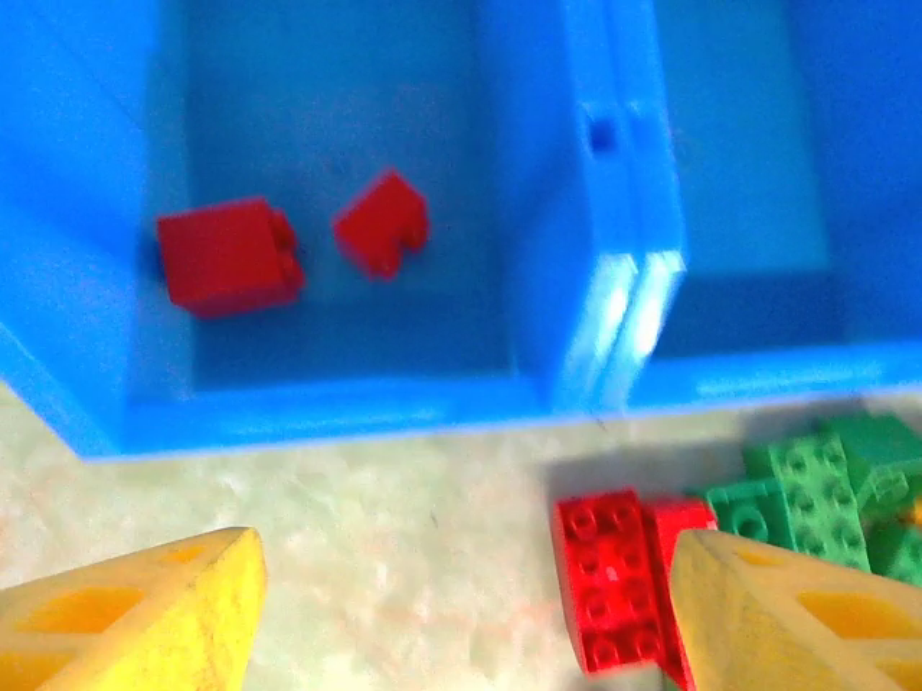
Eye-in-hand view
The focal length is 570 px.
Taking max over x of the image's centre point and the studded red brick at (620, 576), which would be picked, the object or the centre?
The object.
If this shot were displayed unmirrored, unlike a selfie preview, is the green bricks at (814, 497) on the left or right of the studded red brick at (620, 576)?
Right.
